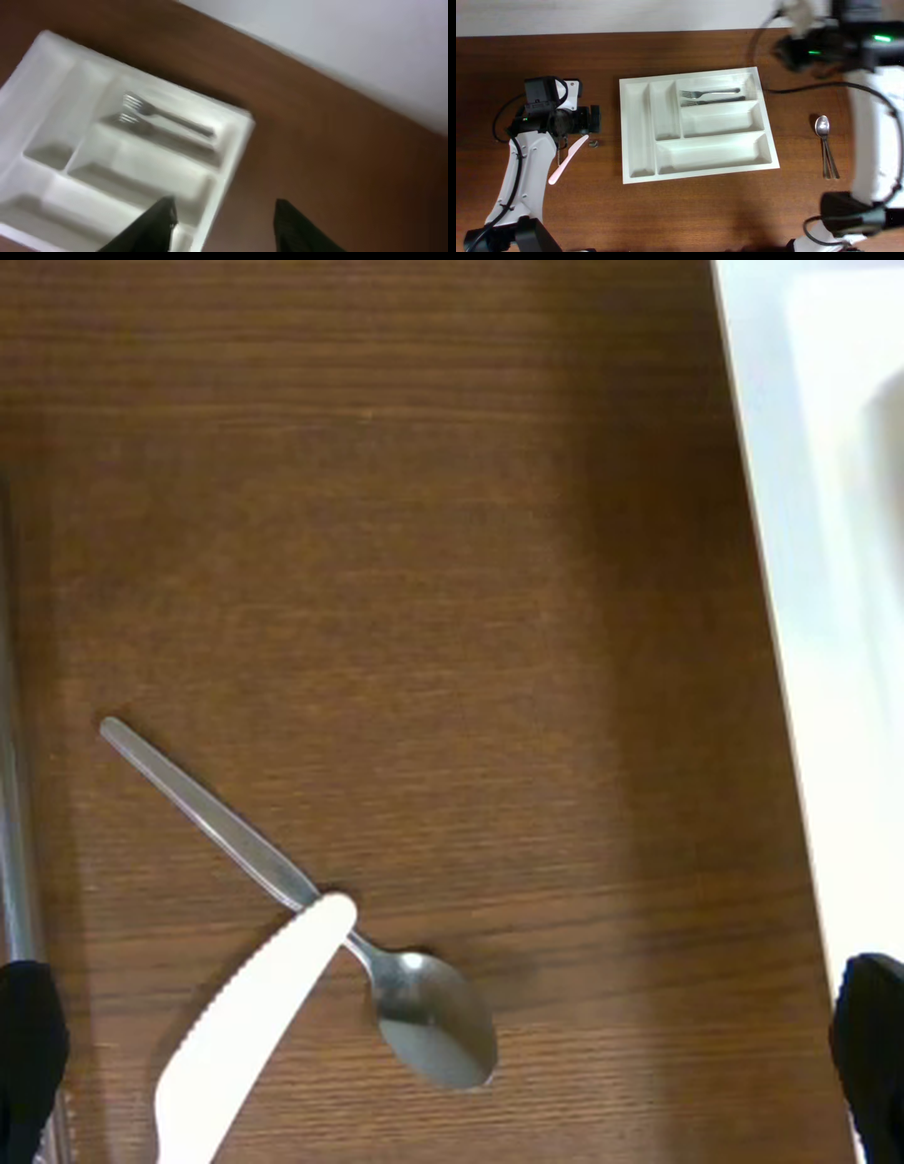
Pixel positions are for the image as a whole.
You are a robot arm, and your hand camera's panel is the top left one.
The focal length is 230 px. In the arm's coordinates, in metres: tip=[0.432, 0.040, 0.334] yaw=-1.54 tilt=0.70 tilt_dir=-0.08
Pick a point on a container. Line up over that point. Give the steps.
Container: at (231, 151)
Going straight down, the gripper lands at: (206, 191)
Offset right in the image ≈ 0.042 m
Offset up in the image ≈ 0.069 m
Image right, in the arm's axes = (cos(yaw), sin(yaw)) = (cos(-1.54), sin(-1.54)) = (0.031, -1.000)
Image up, in the arm's axes = (-sin(yaw), cos(yaw)) = (1.000, 0.031)
Move = offset right × image right + offset up × image up = 0.042 × (0.031, -1.000) + 0.069 × (1.000, 0.031) = (0.070, -0.040) m
Goal = tip + move = (0.432, 0.040) + (0.070, -0.040) = (0.502, 0.000) m
Length of the move = √(0.070² + (-0.040)²) = 0.081 m
Already lined up (within 0.02 m)? 0.081 ≥ 0.02, so no
